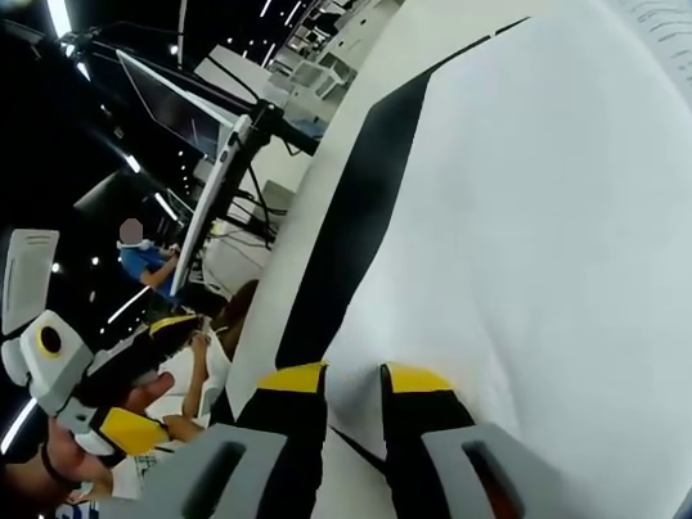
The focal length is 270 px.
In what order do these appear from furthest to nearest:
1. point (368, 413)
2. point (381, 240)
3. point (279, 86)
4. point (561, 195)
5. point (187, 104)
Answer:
point (279, 86) → point (187, 104) → point (381, 240) → point (368, 413) → point (561, 195)

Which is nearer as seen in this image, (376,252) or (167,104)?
(376,252)

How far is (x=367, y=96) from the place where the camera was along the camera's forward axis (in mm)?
347

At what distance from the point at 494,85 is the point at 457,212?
9.7 cm

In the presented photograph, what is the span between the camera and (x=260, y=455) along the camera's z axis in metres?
0.05

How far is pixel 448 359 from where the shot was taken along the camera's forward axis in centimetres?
9.9

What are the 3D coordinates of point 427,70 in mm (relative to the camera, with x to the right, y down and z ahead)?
(84, -196, 222)

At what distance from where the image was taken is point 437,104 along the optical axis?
0.596 ft

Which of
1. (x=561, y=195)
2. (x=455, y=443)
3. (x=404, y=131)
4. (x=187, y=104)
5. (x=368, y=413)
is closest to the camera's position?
(x=455, y=443)

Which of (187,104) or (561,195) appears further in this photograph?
(187,104)

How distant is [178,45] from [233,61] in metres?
1.23

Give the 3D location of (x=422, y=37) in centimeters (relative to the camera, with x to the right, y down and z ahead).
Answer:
(10.7, -31.1, 27.7)

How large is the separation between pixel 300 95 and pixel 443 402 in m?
3.56

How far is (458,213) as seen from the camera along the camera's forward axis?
126 mm

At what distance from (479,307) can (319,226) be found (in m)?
0.21

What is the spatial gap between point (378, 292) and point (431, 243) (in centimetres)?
4.2

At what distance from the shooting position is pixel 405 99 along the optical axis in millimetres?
236

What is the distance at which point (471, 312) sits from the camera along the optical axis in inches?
3.91

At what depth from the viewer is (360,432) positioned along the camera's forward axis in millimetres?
120

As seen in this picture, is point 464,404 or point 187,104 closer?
point 464,404

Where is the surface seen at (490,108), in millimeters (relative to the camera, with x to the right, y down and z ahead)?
(87, -90, 128)

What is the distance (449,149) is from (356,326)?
0.12m

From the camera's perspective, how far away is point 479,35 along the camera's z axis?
167mm
